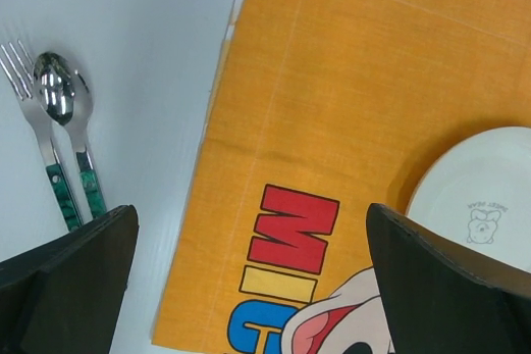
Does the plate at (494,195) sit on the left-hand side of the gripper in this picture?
no
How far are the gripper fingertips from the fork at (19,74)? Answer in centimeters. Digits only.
26.9
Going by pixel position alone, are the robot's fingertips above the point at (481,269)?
yes
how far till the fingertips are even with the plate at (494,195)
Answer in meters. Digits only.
0.148
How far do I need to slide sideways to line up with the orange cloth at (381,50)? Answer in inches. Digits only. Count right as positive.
4.6
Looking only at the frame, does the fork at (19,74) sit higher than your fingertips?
yes
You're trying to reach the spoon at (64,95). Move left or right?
left
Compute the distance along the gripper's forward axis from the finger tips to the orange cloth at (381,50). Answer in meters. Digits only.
0.225
